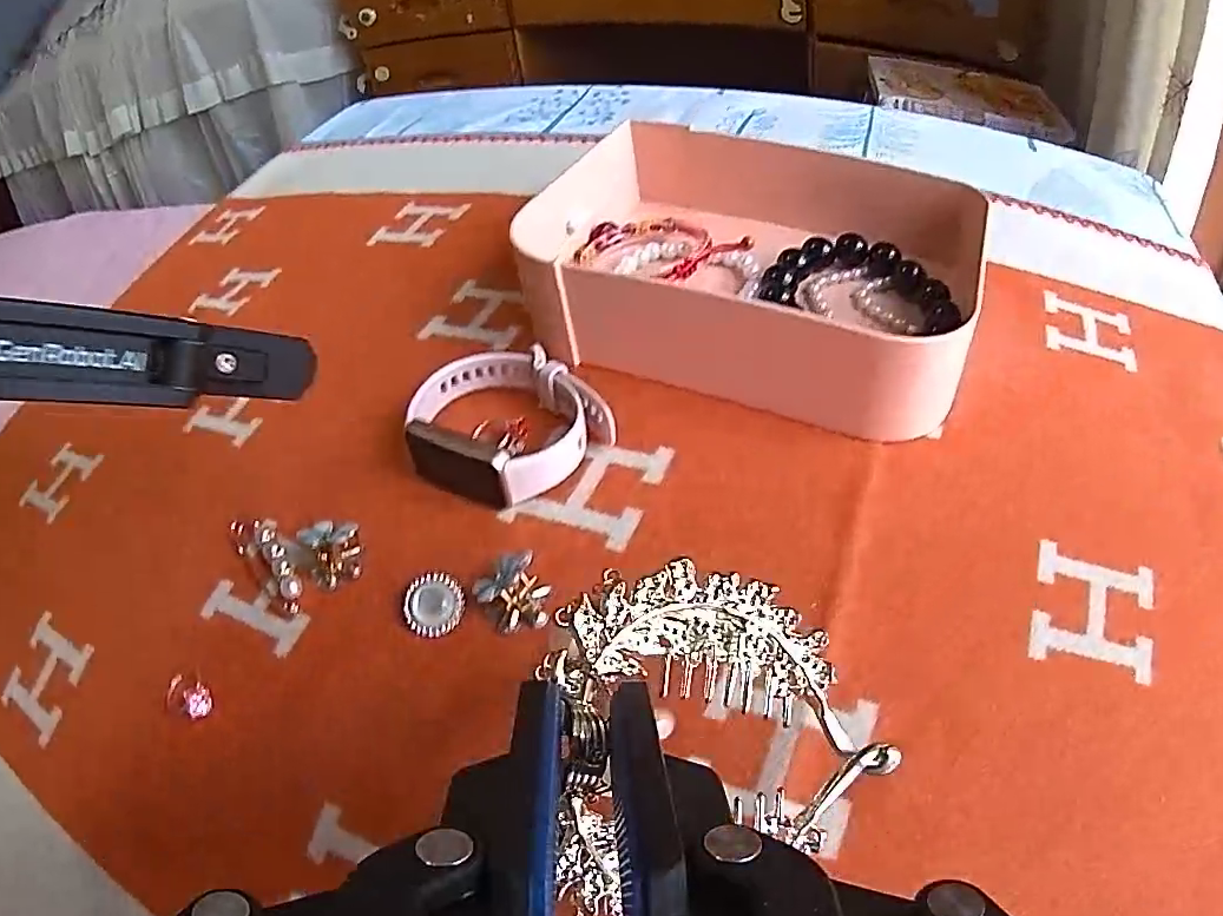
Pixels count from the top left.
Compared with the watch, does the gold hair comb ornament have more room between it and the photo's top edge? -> yes
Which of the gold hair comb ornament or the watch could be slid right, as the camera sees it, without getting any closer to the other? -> the gold hair comb ornament
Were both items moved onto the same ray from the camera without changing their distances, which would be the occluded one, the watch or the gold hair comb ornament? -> the watch
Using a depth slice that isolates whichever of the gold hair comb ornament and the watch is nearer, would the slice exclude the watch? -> yes
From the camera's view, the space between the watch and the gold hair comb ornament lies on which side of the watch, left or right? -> right
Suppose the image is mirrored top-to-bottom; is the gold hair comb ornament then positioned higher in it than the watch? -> yes
